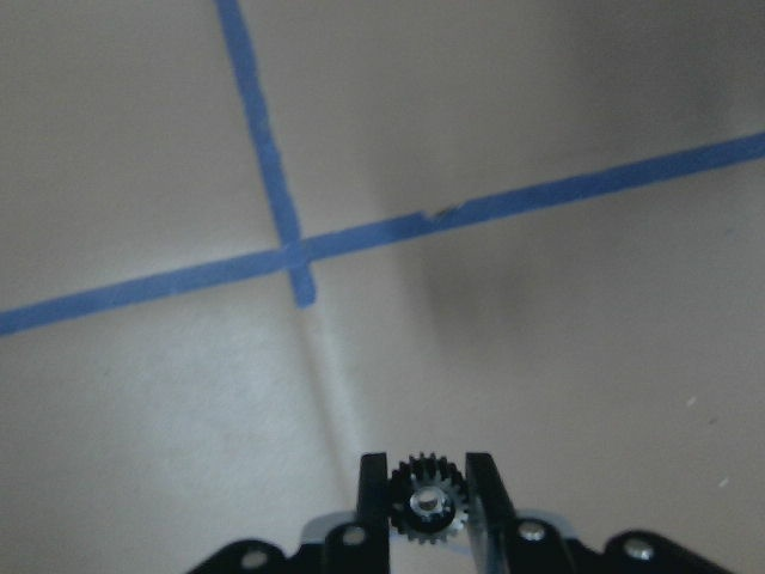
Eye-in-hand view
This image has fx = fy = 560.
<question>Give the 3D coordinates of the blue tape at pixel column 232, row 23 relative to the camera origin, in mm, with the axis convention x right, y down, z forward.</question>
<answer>(-59, -101, 213)</answer>
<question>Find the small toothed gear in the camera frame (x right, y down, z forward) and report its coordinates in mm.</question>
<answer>(11, 50, 137)</answer>
